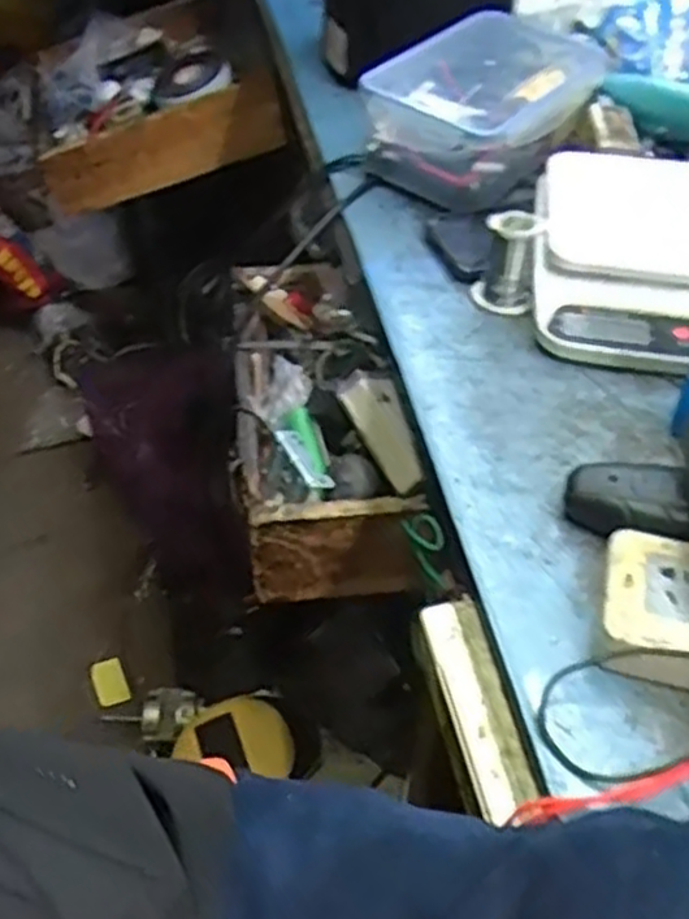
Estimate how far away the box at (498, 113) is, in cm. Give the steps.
Endpoints: (359, 78), (605, 78)
Physical size: about 20.8 cm
Apparent size = 605 - 359 = 246 px
Focal length: about 900 px
Depth = focal length * physical size / apparent size = 900 * 20.8 / 246 = 76.1 cm
